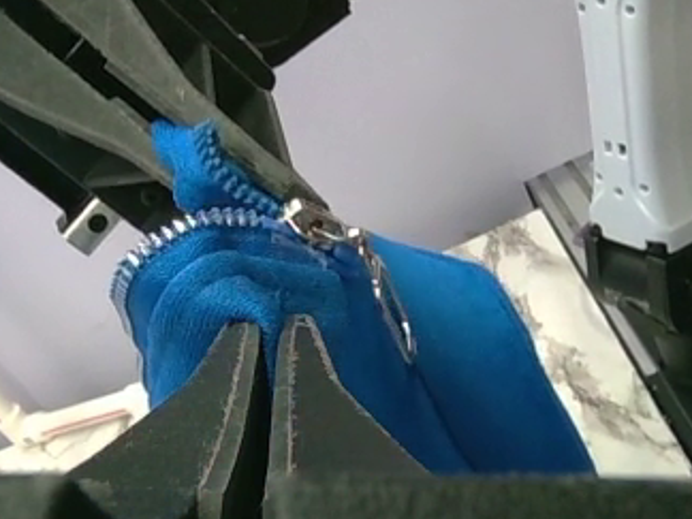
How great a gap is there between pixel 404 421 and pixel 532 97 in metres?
0.707

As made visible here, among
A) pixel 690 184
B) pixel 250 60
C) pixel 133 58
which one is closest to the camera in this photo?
pixel 133 58

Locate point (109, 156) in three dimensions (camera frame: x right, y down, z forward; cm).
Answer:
(-6.0, -2.6, 21.1)

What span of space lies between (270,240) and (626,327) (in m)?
0.571

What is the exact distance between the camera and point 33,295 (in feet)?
2.928

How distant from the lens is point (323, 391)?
0.107 meters

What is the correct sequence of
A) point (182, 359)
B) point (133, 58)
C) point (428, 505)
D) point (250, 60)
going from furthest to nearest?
point (250, 60)
point (133, 58)
point (182, 359)
point (428, 505)

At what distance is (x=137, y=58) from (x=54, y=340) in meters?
0.806

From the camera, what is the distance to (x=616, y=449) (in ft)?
2.014

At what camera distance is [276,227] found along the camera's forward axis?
6.84 inches

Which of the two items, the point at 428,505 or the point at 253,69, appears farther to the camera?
the point at 253,69

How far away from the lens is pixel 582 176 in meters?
0.856

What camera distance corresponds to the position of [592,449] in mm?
623

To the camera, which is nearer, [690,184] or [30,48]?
[30,48]

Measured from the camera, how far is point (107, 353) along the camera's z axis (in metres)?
0.949

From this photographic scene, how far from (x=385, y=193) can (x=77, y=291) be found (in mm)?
347

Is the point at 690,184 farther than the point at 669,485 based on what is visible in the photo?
Yes

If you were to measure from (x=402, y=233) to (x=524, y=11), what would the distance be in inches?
10.31

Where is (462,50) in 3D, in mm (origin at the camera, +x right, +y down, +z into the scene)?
(110, -200, 795)

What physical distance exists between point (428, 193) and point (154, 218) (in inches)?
26.31

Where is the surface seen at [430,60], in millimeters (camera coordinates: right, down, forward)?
(80, -190, 799)

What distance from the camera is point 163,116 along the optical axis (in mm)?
187

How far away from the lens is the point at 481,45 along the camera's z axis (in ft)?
2.608
